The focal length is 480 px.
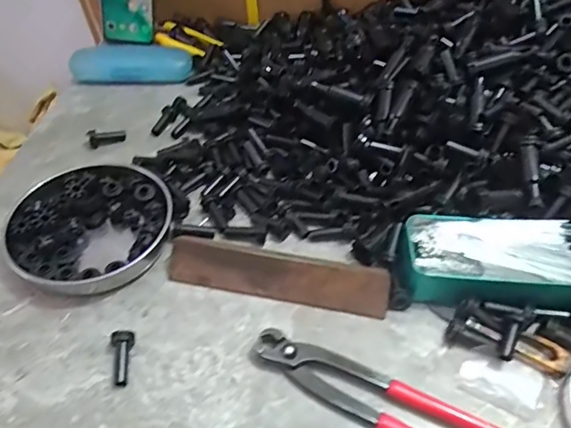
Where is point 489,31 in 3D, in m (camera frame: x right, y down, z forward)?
(0.223, -0.199, 0.528)

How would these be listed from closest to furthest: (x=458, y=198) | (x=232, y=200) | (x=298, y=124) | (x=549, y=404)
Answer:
1. (x=549, y=404)
2. (x=458, y=198)
3. (x=232, y=200)
4. (x=298, y=124)

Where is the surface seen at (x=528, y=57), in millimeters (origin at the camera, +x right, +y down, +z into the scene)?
(241, -155, 481)

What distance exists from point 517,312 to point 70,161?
470mm

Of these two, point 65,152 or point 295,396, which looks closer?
point 295,396

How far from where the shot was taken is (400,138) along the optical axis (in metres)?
0.458

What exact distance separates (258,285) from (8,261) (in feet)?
0.735

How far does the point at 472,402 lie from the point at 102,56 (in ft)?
1.896

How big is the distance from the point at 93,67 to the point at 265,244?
0.366 metres

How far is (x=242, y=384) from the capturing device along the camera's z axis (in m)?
0.357

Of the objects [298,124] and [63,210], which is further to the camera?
[298,124]

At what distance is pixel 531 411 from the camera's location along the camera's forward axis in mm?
348

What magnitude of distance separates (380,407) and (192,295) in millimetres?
174

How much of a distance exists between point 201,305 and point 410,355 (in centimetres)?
17.2

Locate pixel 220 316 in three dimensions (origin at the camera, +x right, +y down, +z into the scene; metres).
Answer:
(-0.053, 0.084, 0.396)

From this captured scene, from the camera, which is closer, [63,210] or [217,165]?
[63,210]

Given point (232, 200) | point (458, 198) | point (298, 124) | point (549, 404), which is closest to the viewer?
point (549, 404)

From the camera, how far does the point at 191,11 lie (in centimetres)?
74.3

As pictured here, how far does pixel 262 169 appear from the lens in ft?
1.646

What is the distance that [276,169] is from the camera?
19.66 inches

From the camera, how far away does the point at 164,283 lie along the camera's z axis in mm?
422

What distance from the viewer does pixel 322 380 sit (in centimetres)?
35.6

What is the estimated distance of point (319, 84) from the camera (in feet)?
1.687
